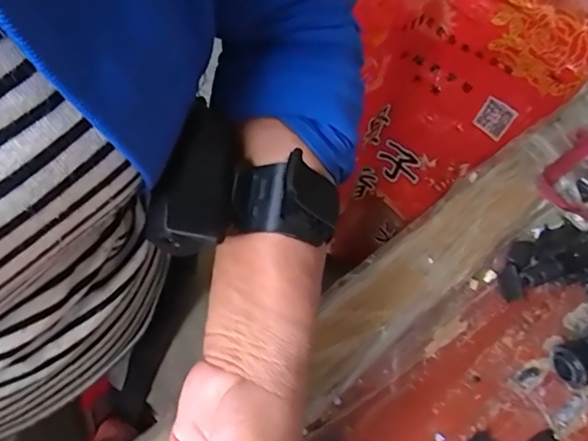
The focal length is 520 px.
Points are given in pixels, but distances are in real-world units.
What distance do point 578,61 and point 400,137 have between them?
27.4 centimetres

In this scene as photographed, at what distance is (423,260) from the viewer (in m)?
0.330

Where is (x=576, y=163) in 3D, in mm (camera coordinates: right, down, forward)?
(194, -39, 370)

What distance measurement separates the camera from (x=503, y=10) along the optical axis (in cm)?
60.4

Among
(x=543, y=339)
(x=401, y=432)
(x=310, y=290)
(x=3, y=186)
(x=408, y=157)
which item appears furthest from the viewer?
(x=408, y=157)

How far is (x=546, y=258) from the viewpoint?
343 mm

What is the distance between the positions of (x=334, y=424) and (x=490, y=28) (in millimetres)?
514

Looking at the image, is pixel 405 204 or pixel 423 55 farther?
pixel 405 204

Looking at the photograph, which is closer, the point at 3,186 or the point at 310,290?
the point at 3,186

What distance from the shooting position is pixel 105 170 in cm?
18.8

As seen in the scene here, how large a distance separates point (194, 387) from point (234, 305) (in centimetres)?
4.3

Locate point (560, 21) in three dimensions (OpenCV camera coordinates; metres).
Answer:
(0.271, -0.202, 0.555)

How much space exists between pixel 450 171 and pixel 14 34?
69.5 cm

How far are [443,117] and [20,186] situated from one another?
2.170 feet

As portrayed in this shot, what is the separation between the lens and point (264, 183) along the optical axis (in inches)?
10.06

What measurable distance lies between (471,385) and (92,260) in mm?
238

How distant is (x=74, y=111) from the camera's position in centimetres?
16.8

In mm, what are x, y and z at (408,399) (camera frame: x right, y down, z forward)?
(70, 109, 316)

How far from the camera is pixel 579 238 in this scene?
0.349 m

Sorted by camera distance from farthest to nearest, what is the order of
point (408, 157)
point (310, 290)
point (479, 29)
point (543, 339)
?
1. point (408, 157)
2. point (479, 29)
3. point (543, 339)
4. point (310, 290)

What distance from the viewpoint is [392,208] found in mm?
910

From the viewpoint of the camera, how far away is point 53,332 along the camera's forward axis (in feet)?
0.946

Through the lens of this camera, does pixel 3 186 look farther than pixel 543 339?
No
